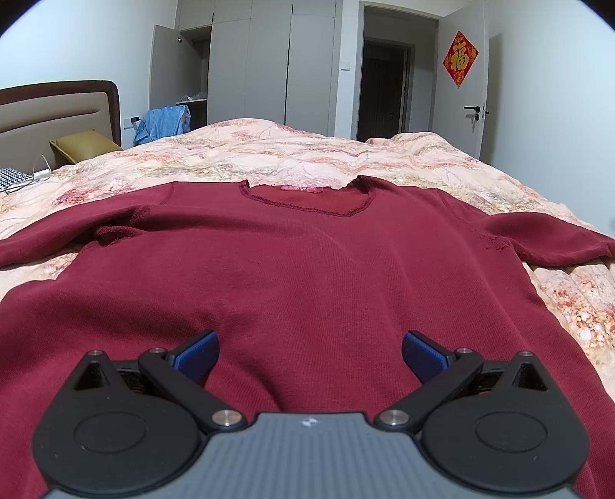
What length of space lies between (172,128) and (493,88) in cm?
294.6

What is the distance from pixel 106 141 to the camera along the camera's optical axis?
1.272m

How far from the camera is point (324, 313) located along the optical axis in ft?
0.512

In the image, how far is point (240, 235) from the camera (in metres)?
0.237

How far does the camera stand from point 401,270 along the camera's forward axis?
19.3 cm

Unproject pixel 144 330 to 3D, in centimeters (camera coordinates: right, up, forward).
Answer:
(-9.3, -3.6, 13.7)

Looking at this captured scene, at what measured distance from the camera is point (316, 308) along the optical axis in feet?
0.525

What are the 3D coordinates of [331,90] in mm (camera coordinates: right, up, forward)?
(195, 1690, 2363)

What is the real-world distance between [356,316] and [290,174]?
1.226 ft

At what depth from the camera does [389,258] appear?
0.203m

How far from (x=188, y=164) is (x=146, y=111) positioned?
2360 mm

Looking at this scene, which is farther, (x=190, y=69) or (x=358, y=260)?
(x=190, y=69)

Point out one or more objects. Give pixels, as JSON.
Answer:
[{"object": "floral quilt", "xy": [291, 153]}, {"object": "headboard", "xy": [57, 111]}]

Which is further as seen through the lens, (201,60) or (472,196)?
(201,60)

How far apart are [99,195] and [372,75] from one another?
4.348 metres

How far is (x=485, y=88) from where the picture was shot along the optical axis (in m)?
1.551

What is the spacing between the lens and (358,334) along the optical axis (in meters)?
0.143

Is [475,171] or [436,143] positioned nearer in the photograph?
[475,171]
